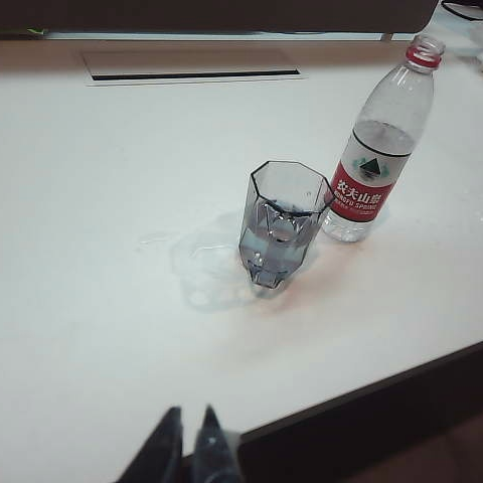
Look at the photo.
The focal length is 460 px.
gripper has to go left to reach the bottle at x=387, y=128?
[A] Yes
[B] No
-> B
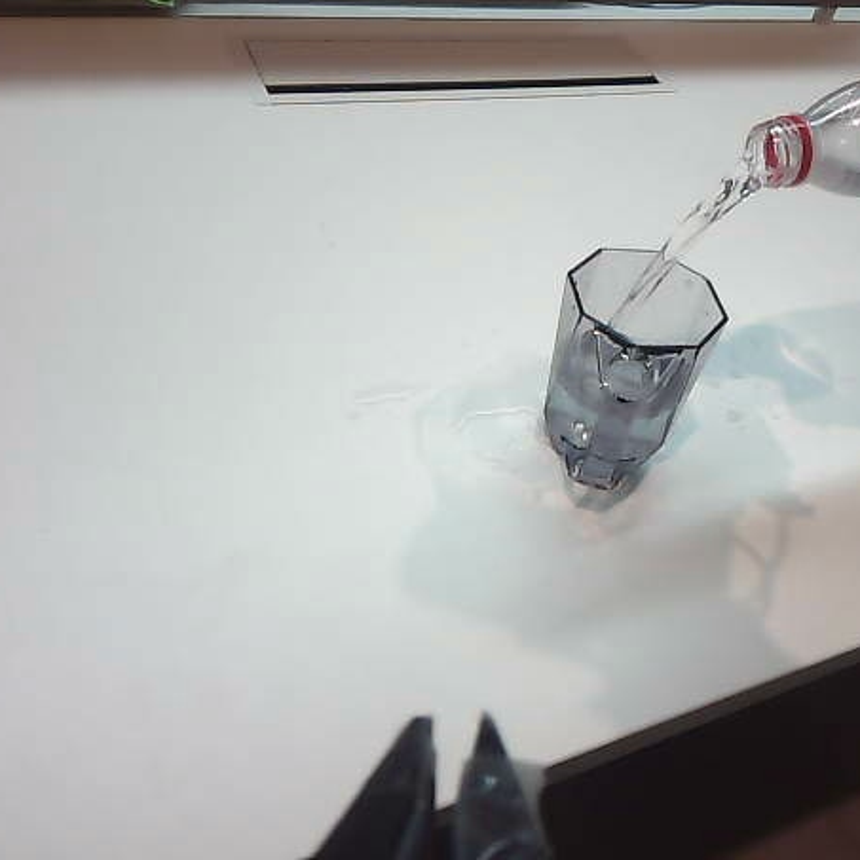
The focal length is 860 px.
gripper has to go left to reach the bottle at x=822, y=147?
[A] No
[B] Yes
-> A
